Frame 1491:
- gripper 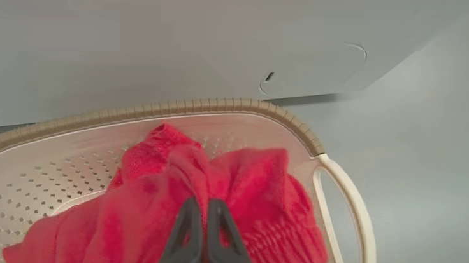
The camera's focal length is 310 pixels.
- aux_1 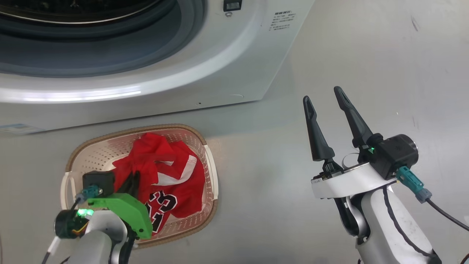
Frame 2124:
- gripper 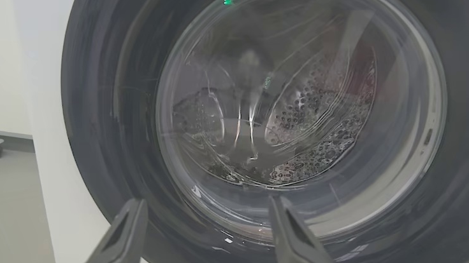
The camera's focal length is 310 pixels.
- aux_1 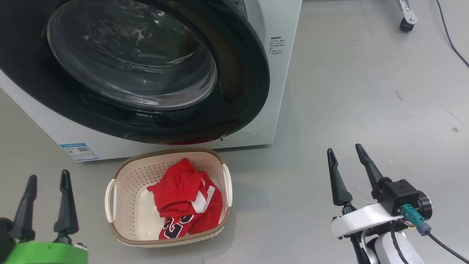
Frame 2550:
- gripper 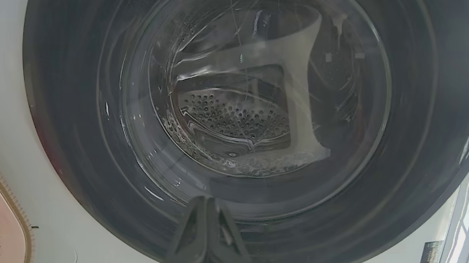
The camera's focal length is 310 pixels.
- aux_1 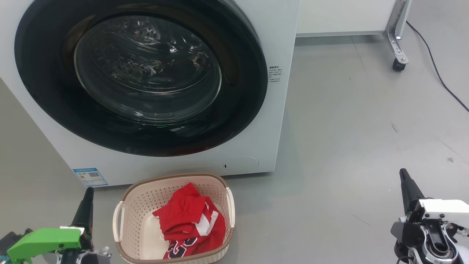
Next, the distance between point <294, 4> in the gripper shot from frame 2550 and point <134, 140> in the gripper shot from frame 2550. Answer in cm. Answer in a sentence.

Measured in 3D, the distance from point <294, 4> in the gripper shot from frame 2550 to point <134, 140> in the gripper shot from frame 2550 is 22.6 cm.

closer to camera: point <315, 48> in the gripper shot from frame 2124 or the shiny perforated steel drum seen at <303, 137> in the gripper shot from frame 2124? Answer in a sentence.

Checking point <315, 48> in the gripper shot from frame 2124 against the shiny perforated steel drum seen at <303, 137> in the gripper shot from frame 2124, the one with less depth is point <315, 48> in the gripper shot from frame 2124.

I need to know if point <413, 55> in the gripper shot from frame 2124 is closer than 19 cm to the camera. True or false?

false

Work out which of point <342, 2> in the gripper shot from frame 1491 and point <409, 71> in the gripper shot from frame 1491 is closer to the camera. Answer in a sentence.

Comparing point <342, 2> in the gripper shot from frame 1491 and point <409, 71> in the gripper shot from frame 1491, the smaller distance from the camera belongs to point <342, 2> in the gripper shot from frame 1491.

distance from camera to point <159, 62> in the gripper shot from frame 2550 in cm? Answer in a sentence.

Along the camera's viewing axis, point <159, 62> in the gripper shot from frame 2550 is 34.2 cm out.

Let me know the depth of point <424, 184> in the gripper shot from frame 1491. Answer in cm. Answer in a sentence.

Judging by eye, point <424, 184> in the gripper shot from frame 1491 is 44.4 cm from the camera.

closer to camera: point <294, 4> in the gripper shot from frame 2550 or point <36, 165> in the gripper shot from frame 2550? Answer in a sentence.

Checking point <294, 4> in the gripper shot from frame 2550 against point <36, 165> in the gripper shot from frame 2550, the one with less depth is point <294, 4> in the gripper shot from frame 2550.

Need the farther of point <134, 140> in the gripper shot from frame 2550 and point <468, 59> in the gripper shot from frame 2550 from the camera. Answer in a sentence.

Of point <134, 140> in the gripper shot from frame 2550 and point <468, 59> in the gripper shot from frame 2550, the more distant from the viewpoint is point <134, 140> in the gripper shot from frame 2550.

